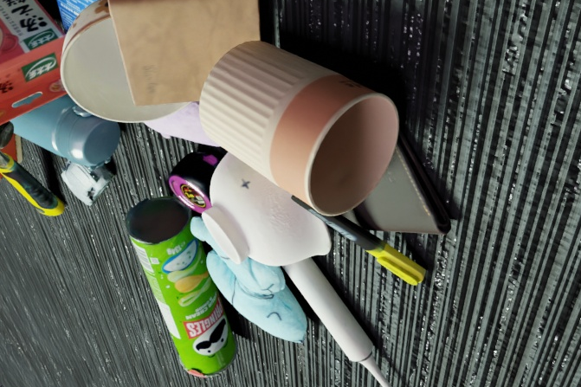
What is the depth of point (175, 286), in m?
0.832
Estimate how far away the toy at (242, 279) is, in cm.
75.9
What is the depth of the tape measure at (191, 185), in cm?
72.0
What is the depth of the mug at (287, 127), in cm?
52.8
